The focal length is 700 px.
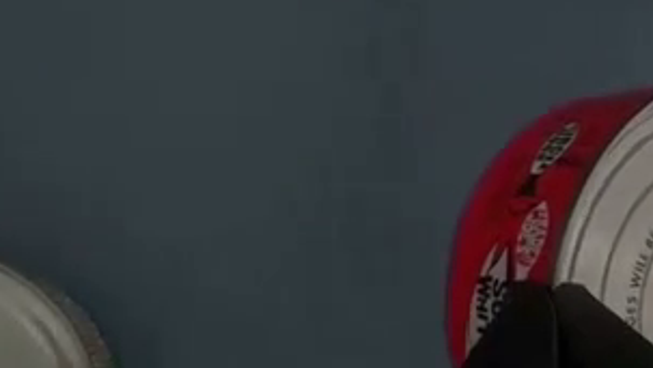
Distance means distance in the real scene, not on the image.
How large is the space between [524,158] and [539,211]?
1.5 cm

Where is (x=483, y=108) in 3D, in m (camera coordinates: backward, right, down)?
(-0.228, 0.052, -0.025)

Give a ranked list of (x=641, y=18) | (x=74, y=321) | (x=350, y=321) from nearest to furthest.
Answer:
(x=74, y=321) → (x=350, y=321) → (x=641, y=18)

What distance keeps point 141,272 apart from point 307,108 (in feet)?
0.22

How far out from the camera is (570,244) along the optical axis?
109 mm

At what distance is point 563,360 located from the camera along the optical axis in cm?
7.9

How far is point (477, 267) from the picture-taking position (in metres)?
0.13

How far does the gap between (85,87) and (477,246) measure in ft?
0.45

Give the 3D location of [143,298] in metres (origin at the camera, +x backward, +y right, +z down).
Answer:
(-0.207, -0.049, 0.032)

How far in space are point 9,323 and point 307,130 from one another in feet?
0.31

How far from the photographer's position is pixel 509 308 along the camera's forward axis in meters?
0.09

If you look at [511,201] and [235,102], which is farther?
[235,102]

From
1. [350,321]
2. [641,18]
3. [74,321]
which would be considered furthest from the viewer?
[641,18]

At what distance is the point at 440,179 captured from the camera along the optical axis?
0.727 feet

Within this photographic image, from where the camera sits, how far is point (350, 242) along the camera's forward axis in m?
0.21

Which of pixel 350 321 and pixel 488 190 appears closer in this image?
pixel 488 190

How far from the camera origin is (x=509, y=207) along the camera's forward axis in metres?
0.12

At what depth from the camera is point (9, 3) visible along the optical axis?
0.22 meters

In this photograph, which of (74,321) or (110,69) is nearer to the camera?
(74,321)

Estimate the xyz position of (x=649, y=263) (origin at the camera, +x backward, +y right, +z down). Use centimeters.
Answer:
(-11.3, 5.6, 1.4)

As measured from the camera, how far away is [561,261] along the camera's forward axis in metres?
0.11

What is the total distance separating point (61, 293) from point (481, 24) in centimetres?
15.0

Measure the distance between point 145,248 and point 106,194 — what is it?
0.061ft
